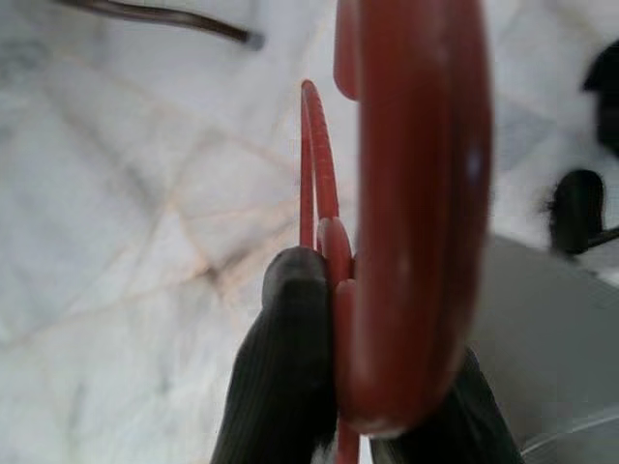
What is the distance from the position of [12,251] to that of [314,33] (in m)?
0.716

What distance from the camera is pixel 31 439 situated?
0.750 m

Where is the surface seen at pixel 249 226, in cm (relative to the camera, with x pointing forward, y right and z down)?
(65.0, -10.9, -0.6)

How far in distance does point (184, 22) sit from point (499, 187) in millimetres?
539

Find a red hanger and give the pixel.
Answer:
[411,193]

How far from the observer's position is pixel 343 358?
0.225ft

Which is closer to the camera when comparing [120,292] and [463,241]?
[463,241]

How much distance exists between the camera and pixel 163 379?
0.682 metres

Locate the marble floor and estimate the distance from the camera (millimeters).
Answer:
(127, 243), 684 millimeters

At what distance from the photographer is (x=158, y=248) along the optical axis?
2.202 ft

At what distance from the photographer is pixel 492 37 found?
1.970ft

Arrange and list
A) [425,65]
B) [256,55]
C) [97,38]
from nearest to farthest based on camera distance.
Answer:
[425,65], [256,55], [97,38]

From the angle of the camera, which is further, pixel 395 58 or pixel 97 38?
pixel 97 38

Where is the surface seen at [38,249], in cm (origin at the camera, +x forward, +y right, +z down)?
(75.4, -54.0, 3.9)

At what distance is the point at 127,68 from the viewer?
73.5 centimetres

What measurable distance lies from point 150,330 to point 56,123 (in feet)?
1.540

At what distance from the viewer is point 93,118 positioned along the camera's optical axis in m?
0.750

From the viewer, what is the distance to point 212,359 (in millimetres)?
670
